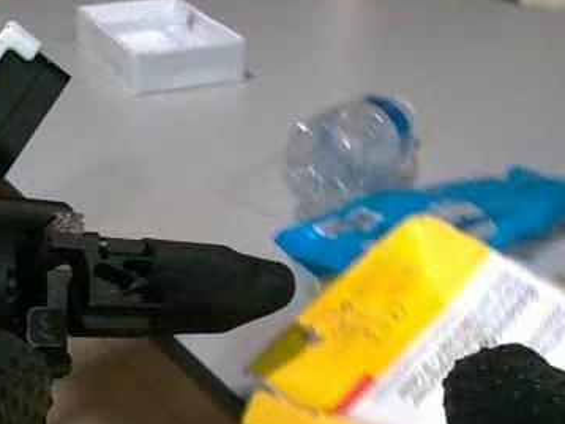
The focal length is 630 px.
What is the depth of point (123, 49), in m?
0.493
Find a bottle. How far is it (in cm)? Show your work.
Location: (349, 150)
Endpoints: (335, 107), (364, 192)
Apparent span = sqrt((364 - 335)**2 + (192 - 107)**2) = 90 px
Actual span ~ 5.1 cm
Distance from the camera = focal length * actual span / apparent span = 630 * 5.1 / 90 = 35.7 cm
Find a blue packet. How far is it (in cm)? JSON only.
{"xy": [512, 208], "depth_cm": 32.3}
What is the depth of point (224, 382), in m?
0.256
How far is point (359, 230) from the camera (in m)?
0.330
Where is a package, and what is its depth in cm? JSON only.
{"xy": [349, 421], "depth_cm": 21.0}
